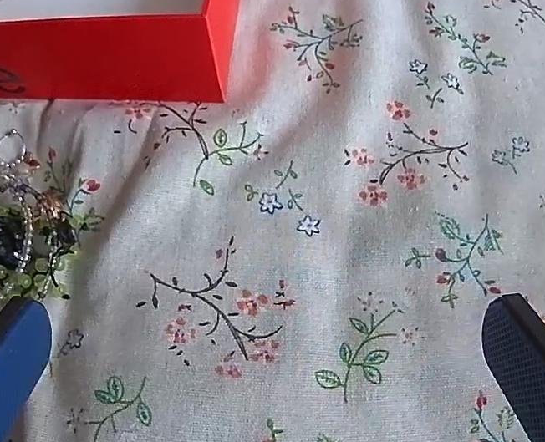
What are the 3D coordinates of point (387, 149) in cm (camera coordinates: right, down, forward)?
(5.1, -3.1, 22.1)

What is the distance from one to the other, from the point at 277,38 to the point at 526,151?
0.133 meters

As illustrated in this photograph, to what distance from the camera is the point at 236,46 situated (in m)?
0.243

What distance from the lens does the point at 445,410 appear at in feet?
0.570

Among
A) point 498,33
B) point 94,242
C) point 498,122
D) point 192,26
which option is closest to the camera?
point 192,26

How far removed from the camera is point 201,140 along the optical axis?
21.2cm

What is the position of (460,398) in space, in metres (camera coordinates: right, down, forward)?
(0.069, 0.068, 0.176)

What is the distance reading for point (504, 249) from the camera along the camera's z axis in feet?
0.662

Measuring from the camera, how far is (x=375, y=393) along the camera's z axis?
17.7cm

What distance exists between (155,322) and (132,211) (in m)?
0.046

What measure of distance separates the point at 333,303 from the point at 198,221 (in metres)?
0.063

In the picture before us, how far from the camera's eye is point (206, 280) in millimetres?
196

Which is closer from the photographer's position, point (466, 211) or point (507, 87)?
point (466, 211)

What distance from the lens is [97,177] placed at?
21.1cm

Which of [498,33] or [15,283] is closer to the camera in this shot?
[15,283]

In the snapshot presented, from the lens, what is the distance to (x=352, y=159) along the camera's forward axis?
21.7 cm

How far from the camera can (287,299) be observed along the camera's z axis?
19.4 cm

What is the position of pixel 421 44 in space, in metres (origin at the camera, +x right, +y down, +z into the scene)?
(0.077, -0.088, 0.243)

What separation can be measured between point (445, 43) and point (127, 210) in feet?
0.576

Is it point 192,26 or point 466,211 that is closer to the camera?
point 192,26

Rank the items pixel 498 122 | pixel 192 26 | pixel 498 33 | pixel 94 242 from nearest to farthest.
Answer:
pixel 192 26 < pixel 94 242 < pixel 498 122 < pixel 498 33

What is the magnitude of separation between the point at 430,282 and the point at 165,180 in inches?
4.51

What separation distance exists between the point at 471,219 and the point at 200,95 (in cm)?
13.0
